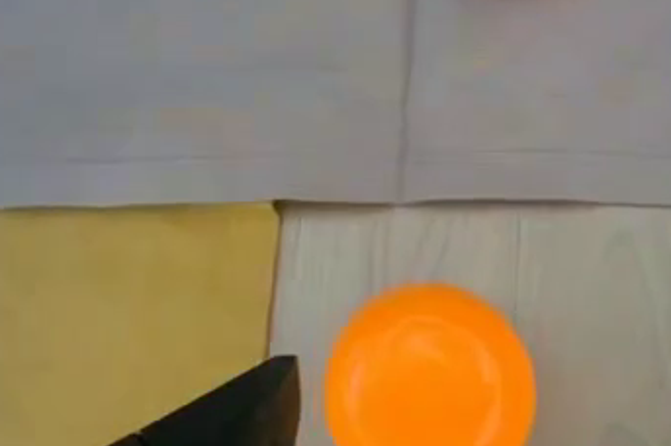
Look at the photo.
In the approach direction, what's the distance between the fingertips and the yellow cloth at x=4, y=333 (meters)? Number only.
0.061
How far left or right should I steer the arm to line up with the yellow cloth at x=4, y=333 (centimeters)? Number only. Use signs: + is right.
-12.4
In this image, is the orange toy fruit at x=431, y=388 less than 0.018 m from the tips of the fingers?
No
